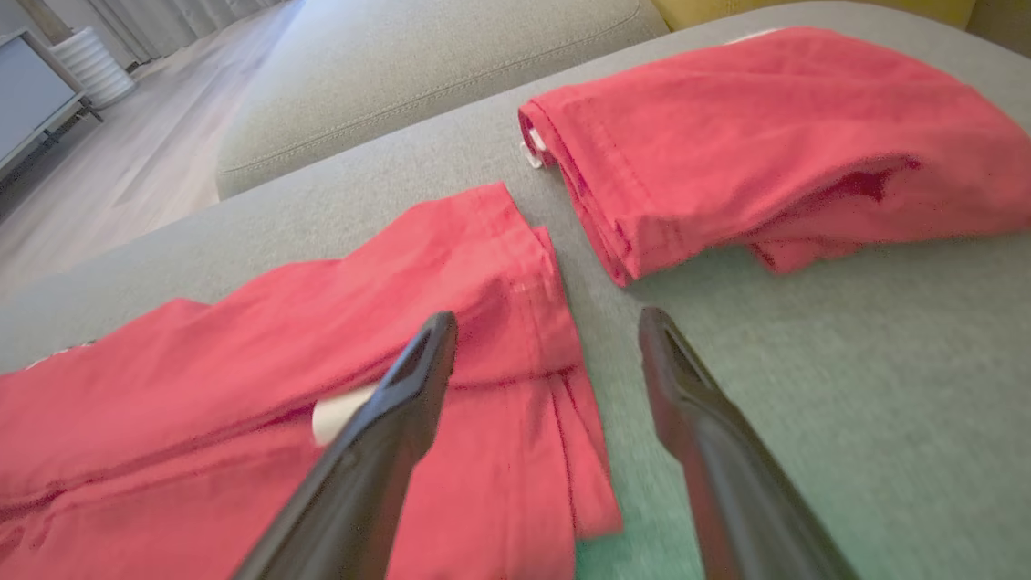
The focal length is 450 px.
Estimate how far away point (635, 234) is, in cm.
14.0
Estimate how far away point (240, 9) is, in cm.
292.2
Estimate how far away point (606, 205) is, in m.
0.15
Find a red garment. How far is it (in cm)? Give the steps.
Location: (788, 142)
Endpoints: (568, 190), (1001, 111)
Size in pixels = √((1001 − 568)² + (190 − 111)²) = 440 px
Real size ≈ 15.4 cm
Distance from the camera = focal length × real size / size in pixels = 450 × 15.4 / 440 = 15.8 cm
